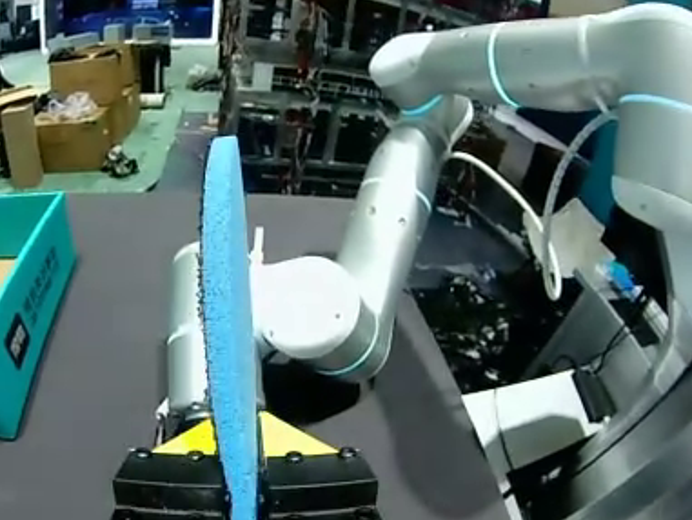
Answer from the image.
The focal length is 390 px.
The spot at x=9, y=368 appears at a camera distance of 30.3 cm.
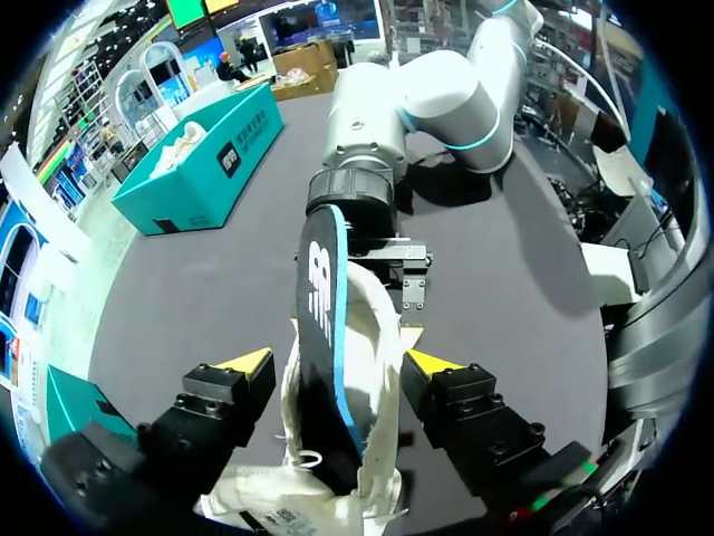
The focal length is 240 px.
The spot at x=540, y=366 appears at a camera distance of 18.4 cm.
